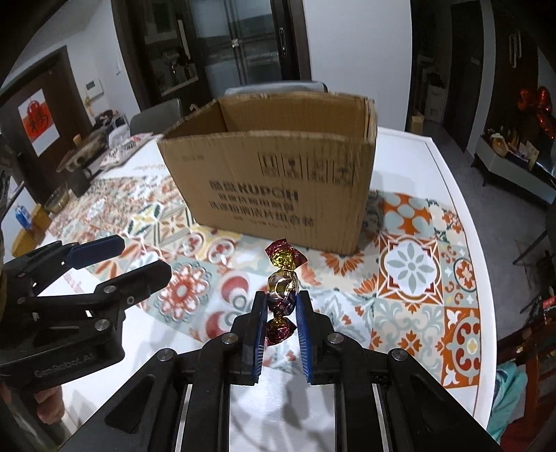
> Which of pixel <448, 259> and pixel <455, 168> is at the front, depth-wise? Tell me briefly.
Looking at pixel <448, 259> and pixel <455, 168>, the camera sits closer to pixel <448, 259>.
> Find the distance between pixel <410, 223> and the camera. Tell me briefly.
Pixel <410, 223> sits 26.8 cm from the camera.
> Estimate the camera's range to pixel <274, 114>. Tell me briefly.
Along the camera's viewing axis, pixel <274, 114> is 27.3 cm out.
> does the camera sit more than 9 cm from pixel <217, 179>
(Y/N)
Y.
